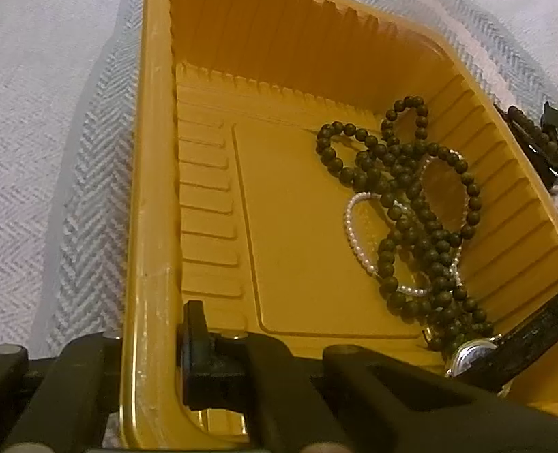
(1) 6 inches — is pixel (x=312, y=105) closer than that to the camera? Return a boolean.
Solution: false
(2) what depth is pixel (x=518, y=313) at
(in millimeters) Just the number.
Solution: 227
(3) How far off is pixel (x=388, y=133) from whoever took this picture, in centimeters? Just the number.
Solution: 33.2
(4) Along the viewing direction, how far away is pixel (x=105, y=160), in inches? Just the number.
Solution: 11.9
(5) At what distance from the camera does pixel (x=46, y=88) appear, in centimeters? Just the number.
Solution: 35.6
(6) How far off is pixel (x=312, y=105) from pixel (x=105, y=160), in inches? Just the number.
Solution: 5.4
